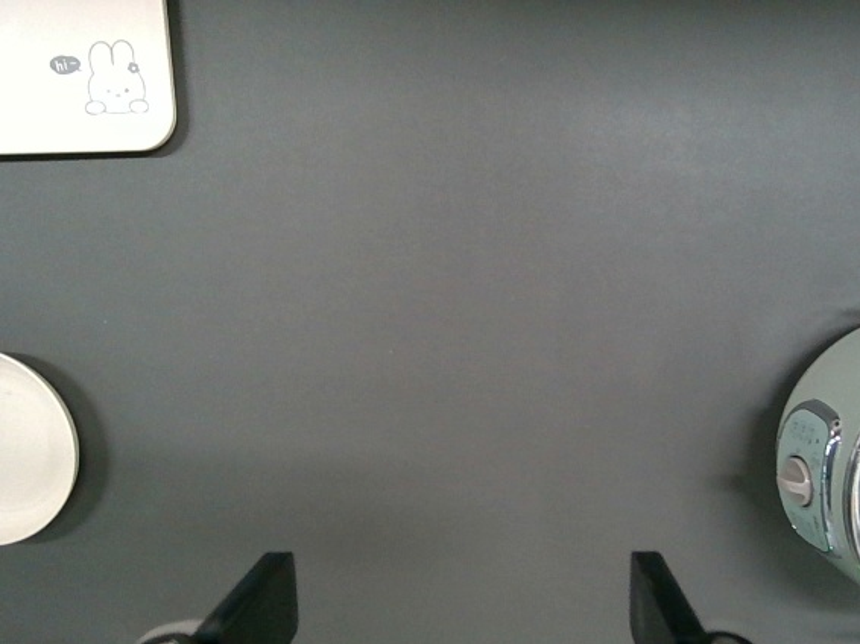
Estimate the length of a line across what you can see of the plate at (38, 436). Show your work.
Actual size ≈ 15.6 cm
Opposite edges: (39, 375), (39, 530)
Size in pixels = 530 − 375 = 155 px
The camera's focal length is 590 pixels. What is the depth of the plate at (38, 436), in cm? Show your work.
Distance = focal length × actual size / size in pixels = 590 × 15.6 / 155 = 59.4 cm
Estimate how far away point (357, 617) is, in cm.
59.9
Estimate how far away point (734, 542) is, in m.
0.57
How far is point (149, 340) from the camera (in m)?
0.57
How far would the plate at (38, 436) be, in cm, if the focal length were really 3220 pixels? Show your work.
Distance = focal length × actual size / size in pixels = 3220 × 15.6 / 155 = 324.1 cm
